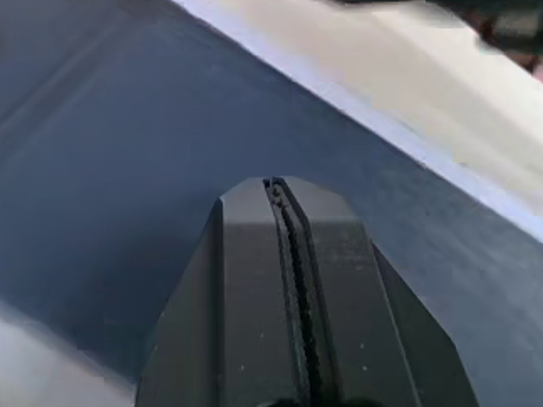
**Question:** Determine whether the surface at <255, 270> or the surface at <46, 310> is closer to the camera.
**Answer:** the surface at <255, 270>

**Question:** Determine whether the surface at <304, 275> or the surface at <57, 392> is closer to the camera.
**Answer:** the surface at <304, 275>

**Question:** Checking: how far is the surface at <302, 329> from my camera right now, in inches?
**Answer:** 2.7 inches

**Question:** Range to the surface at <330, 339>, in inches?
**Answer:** 2.5 inches

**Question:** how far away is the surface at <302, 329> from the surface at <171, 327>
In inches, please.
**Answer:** 0.5 inches

